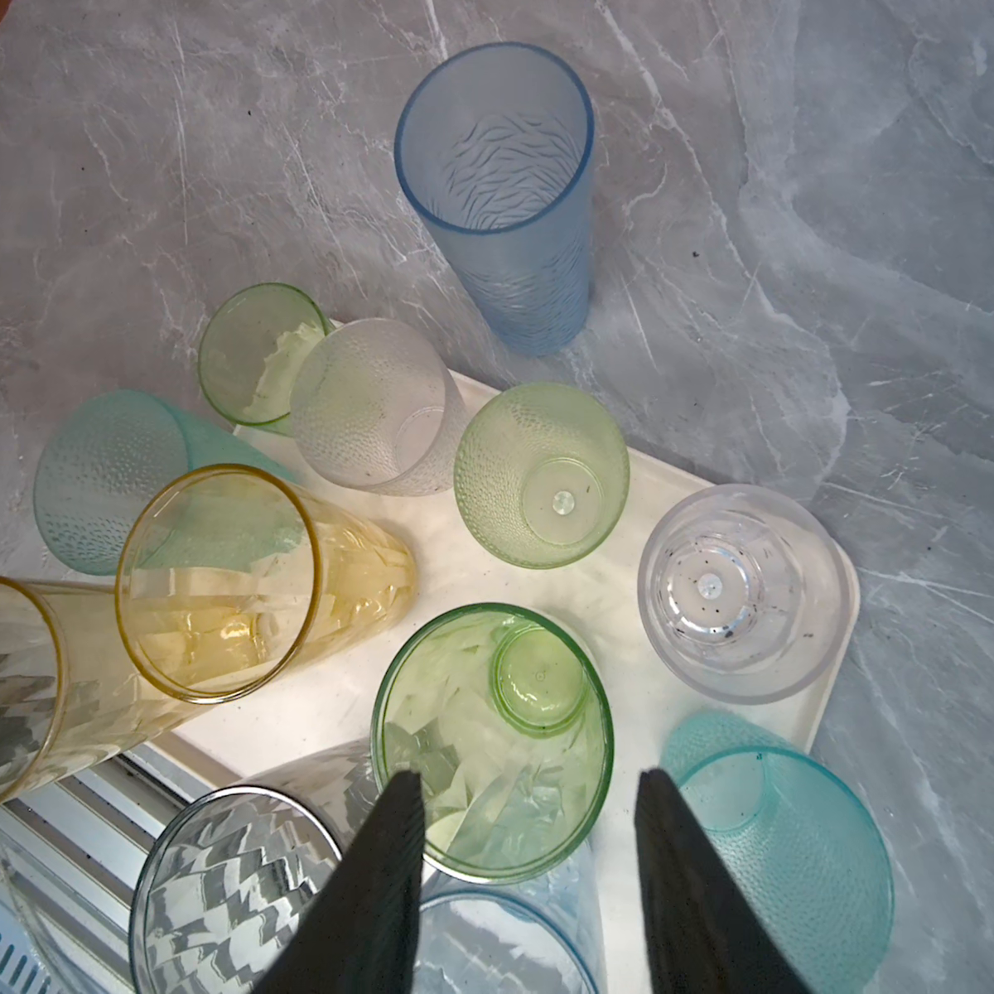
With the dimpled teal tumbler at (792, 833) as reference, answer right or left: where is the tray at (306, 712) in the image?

left

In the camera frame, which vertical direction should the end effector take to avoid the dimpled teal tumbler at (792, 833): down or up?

up

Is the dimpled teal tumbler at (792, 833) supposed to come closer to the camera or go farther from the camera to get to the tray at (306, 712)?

farther

